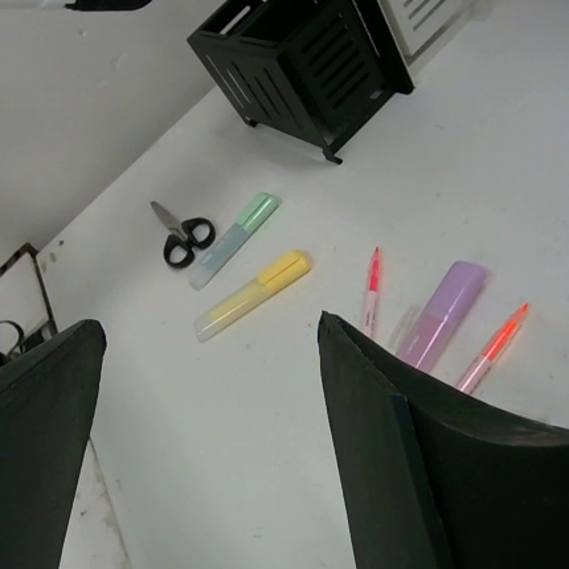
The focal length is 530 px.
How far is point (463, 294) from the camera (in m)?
0.34
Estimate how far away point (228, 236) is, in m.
0.52
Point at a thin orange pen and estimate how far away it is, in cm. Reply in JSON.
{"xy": [507, 332], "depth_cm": 31.9}
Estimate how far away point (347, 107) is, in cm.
49.7
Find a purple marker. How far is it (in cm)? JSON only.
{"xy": [425, 343], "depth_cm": 33.5}
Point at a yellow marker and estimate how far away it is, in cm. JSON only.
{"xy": [295, 262], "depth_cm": 44.5}
